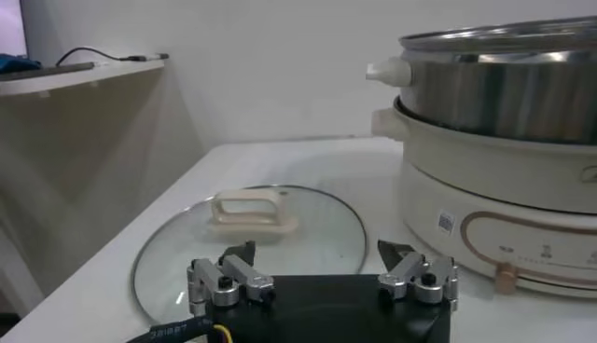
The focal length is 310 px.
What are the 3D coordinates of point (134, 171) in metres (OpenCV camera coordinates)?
(-0.442, -0.015, 0.827)

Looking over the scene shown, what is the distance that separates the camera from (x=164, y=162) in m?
0.80

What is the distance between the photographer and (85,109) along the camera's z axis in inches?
30.39

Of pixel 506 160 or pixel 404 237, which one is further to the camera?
pixel 404 237

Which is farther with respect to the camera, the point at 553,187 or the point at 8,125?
the point at 8,125

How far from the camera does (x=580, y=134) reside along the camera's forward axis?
0.21 metres

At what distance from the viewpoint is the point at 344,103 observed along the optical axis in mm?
677

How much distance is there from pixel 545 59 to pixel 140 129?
2.635ft

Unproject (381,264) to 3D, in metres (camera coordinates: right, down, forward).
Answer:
(0.090, 0.094, 0.330)

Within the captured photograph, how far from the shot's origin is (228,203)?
0.40 meters

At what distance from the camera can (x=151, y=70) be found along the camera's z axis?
70.7cm

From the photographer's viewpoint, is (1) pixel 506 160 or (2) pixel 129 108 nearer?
(1) pixel 506 160

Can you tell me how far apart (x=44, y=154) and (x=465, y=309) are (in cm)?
104.7

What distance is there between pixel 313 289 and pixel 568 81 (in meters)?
0.21

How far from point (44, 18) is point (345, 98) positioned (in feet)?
2.33

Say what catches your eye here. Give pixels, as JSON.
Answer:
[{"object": "glass lid", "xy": [308, 228]}]

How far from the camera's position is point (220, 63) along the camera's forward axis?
2.230 ft

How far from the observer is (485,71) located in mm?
230
